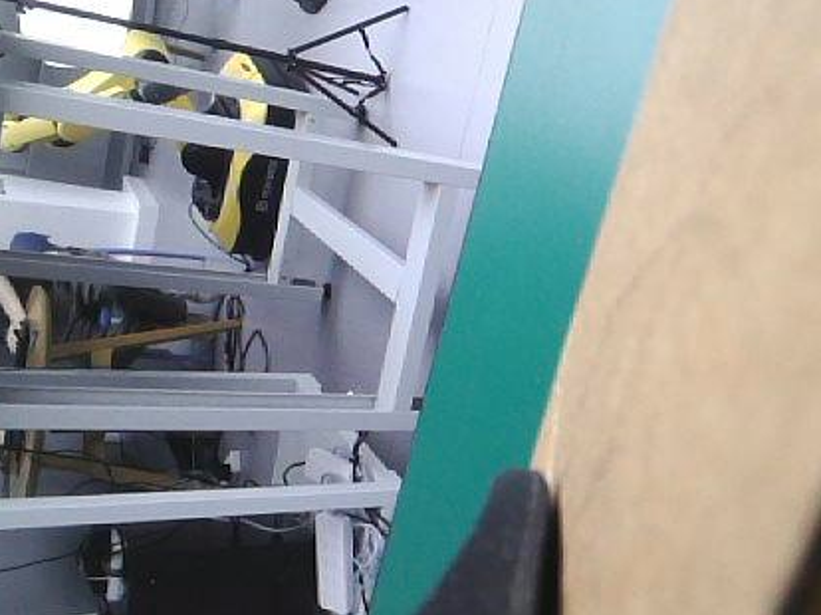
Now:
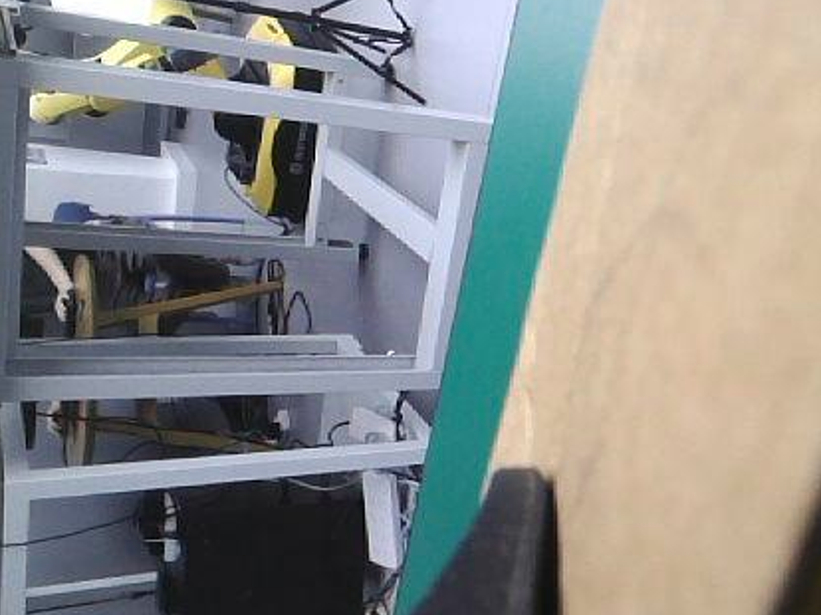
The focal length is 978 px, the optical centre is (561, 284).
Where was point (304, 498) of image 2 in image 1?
[255, 539]
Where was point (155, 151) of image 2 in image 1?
[117, 186]
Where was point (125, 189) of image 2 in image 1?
[85, 221]
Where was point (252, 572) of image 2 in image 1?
[197, 614]
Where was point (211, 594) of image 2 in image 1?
out of view
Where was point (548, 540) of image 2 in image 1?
on the gripper
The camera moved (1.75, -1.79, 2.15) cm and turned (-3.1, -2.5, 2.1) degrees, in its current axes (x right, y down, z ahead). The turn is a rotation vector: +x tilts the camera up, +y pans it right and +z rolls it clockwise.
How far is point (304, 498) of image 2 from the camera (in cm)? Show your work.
In image 1: (255, 539)
Lens distortion: small
Without the rotation = (255, 539) rotated by (3.1, 2.5, -2.1) degrees = (313, 490)
Shift in x = 313 - 304 = 9 px, too small to triangulate
Depth by eye: about 259.9 cm
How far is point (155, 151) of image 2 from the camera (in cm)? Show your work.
In image 1: (117, 186)
Lens distortion: small
Without the rotation = (117, 186) rotated by (3.1, 2.5, -2.1) degrees = (161, 150)
Shift in x = 161 - 155 = 6 px, too small to triangulate
Depth by eye: about 449.8 cm
